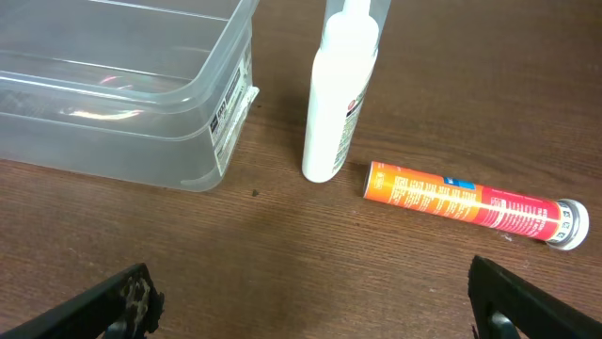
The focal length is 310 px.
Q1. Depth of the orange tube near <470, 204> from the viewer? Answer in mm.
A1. Roughly 198 mm from the viewpoint.

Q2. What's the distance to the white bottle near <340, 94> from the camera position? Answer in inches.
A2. 6.3 in, roughly.

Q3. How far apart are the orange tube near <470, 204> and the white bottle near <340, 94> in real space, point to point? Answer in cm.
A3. About 11.7 cm, straight-line.

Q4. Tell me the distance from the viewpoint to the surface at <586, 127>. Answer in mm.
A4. It's roughly 279 mm from the lens.

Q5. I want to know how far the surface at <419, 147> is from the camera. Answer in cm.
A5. Looks like 25.8 cm.

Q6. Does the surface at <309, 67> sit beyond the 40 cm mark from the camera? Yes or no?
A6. No.

